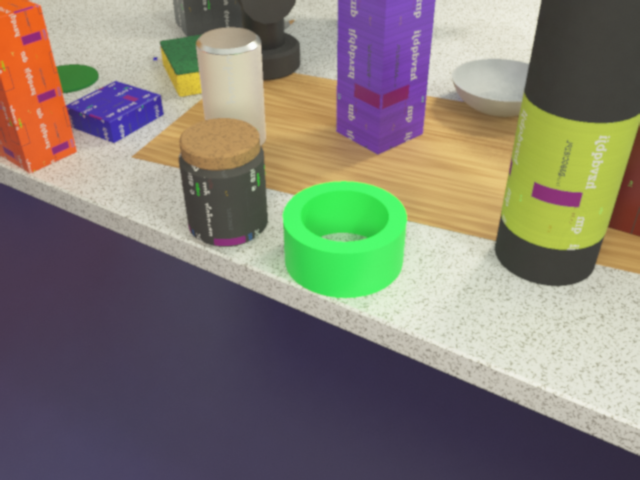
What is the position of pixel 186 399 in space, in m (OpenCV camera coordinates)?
(-0.281, 0.336, 1.469)

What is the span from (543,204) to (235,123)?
10.75 inches

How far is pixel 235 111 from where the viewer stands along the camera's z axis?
733 mm

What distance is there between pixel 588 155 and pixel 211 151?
29.8 cm

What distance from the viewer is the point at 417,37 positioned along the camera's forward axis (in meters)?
0.718

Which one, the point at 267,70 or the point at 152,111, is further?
the point at 267,70

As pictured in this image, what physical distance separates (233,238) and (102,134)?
0.266 meters

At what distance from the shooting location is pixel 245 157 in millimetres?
590

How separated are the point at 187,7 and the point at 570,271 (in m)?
0.695

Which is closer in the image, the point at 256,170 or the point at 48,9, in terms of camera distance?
the point at 256,170

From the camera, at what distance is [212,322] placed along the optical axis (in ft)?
5.420

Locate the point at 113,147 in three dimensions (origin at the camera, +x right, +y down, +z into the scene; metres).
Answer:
(-0.233, -0.104, 0.786)

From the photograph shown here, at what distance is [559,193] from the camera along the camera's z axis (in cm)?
53.9

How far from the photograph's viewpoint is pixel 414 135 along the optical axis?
79.4 cm

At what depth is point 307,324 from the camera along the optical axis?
164.5cm

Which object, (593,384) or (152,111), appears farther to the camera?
(152,111)

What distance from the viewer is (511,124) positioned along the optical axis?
2.698 feet

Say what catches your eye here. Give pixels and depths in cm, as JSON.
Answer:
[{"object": "bowl", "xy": [492, 84], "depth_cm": 88.7}]
